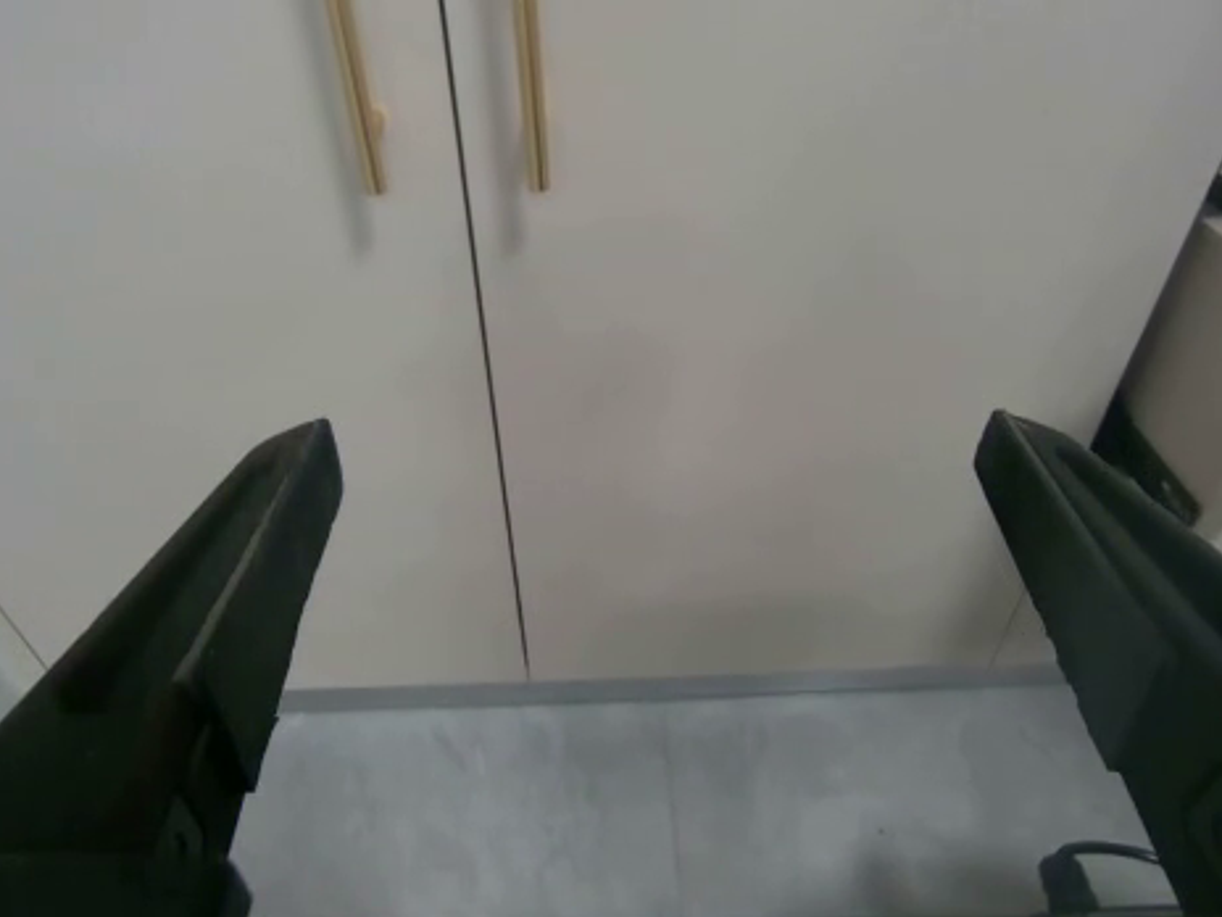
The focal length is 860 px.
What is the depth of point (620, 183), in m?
0.421
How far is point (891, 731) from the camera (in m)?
0.765
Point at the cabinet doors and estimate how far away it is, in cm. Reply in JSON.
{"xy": [817, 314], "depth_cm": 47.5}
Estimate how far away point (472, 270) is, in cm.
44.7
